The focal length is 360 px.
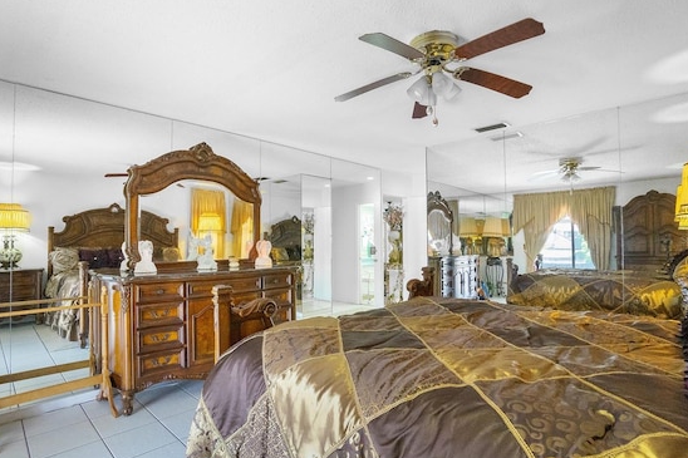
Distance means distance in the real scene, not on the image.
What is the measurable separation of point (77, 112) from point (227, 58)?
1.58 meters

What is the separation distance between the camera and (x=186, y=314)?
2.79 m

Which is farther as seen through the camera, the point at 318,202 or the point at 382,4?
the point at 318,202

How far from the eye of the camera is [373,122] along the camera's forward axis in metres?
3.63

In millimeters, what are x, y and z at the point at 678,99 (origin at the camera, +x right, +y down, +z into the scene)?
(2625, -1012, 3038)

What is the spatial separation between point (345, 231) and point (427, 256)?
2213 millimetres

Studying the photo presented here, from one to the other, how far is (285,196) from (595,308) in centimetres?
353

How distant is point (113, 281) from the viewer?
2.59 metres

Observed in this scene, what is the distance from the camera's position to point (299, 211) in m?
5.11

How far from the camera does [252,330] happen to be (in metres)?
1.98

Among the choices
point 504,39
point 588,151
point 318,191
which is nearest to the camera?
point 504,39

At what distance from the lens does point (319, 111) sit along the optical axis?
3.25m

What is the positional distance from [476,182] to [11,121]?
174 inches

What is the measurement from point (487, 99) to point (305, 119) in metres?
1.60

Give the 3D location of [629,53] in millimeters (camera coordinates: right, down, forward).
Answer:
(1777, -1094, 2402)

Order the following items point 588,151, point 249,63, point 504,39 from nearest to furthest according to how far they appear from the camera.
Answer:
point 504,39, point 249,63, point 588,151

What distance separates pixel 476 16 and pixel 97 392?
143 inches

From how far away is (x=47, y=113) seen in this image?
2.79 meters

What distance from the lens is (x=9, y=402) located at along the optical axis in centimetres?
206

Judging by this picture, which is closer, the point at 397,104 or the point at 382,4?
the point at 382,4

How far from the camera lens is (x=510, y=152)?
157 inches

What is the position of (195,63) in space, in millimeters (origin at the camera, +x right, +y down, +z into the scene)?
(-981, -1083, 2349)

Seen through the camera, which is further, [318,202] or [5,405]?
[318,202]
